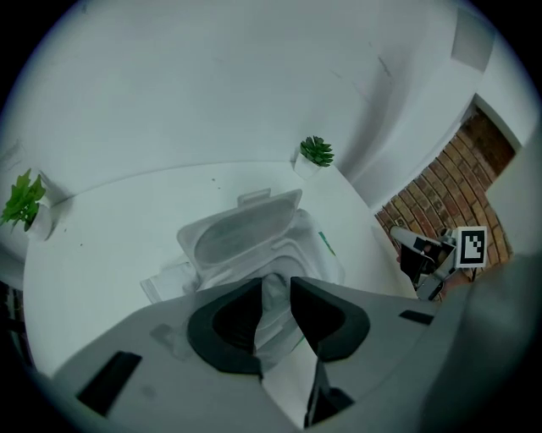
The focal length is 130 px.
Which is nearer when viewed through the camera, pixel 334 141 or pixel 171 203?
pixel 171 203

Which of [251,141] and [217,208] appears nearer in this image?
[217,208]

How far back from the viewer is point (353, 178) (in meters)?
0.532

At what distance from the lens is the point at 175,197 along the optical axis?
14.8 centimetres

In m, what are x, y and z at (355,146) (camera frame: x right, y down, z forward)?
(0.261, -0.219, 0.333)

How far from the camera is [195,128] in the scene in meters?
0.140

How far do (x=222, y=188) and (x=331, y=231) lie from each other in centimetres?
19.2

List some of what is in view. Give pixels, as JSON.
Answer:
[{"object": "brick wall", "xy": [440, 191]}]

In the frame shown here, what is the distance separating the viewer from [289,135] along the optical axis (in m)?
0.220

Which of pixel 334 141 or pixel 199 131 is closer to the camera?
pixel 199 131

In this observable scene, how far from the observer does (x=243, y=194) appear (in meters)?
0.187

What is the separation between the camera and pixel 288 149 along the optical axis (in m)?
0.249

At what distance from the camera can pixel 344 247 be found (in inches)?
7.86

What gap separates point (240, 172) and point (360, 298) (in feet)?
0.726

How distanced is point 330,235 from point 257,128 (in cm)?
21.5

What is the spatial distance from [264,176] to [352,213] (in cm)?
21.0

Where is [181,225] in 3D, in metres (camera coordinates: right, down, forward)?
(-0.108, 0.011, 0.134)

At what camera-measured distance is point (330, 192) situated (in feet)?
0.893
